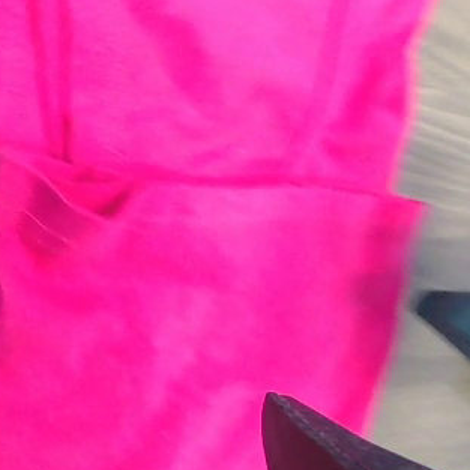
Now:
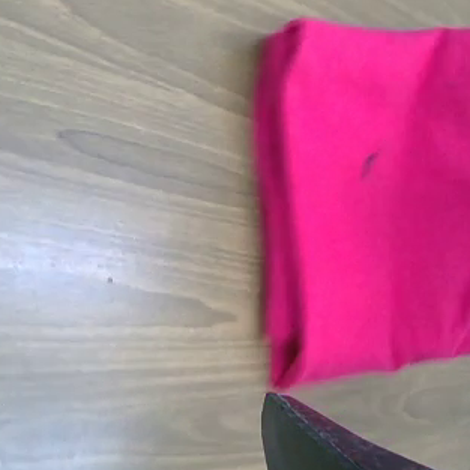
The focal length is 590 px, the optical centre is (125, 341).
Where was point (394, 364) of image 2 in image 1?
out of view
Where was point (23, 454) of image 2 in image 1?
out of view
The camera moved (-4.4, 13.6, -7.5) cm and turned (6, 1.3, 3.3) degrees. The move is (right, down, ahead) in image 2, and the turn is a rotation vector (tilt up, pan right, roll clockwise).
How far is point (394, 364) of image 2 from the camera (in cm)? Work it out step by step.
In image 1: out of view, so can't triangulate
Estimated depth ≈ 41.0 cm
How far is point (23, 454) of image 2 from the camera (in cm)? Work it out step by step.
In image 1: out of view, so can't triangulate
Estimated depth ≈ 28.8 cm
